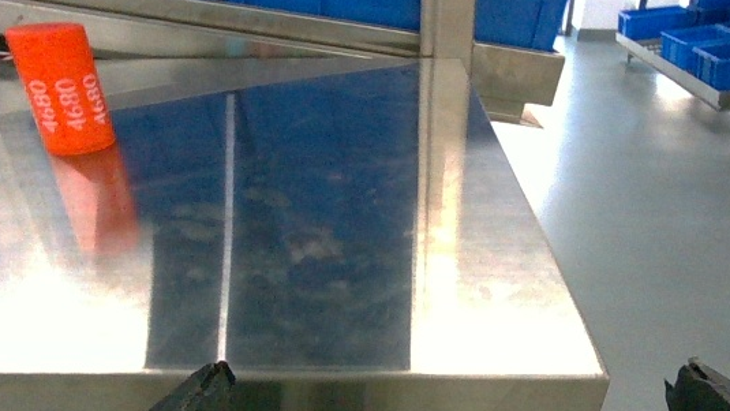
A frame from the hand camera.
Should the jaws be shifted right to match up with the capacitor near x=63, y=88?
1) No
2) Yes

1)

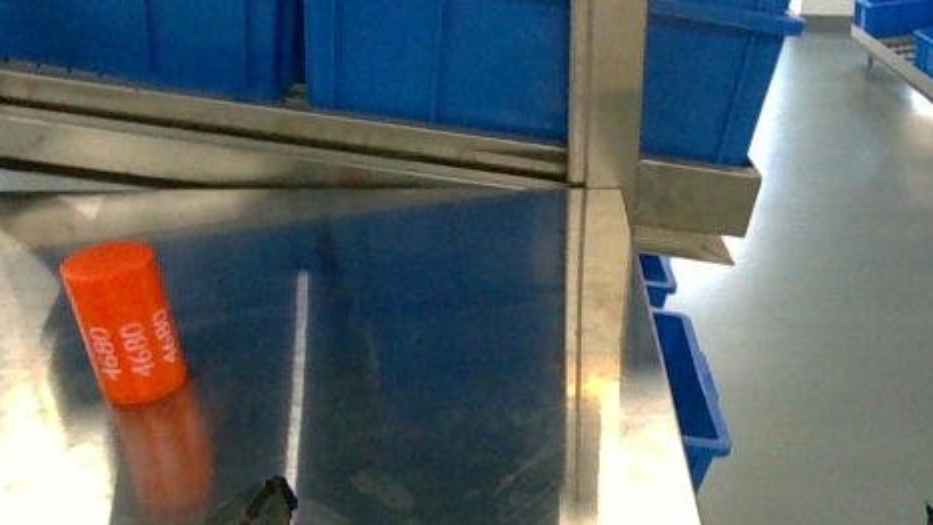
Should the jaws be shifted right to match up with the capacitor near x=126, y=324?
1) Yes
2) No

2)

